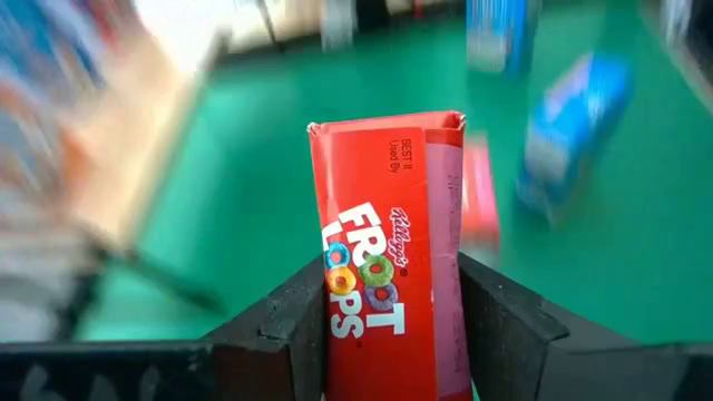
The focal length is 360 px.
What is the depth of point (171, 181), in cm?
51.2
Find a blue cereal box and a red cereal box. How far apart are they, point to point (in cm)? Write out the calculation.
Blue cereal box: pixel (501, 20), depth ≈ 41.3 cm
Red cereal box: pixel (387, 160), depth ≈ 7.8 cm
Difference across the image ≈ 25.7 cm
Depth difference = 41.3 - 7.8 = 33.5 cm
Straight-line distance = √(difference across the image² + depth difference²) = √(25.7² + 33.5²) = 42.2 cm
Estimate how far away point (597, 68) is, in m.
0.269
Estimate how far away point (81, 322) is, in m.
0.420
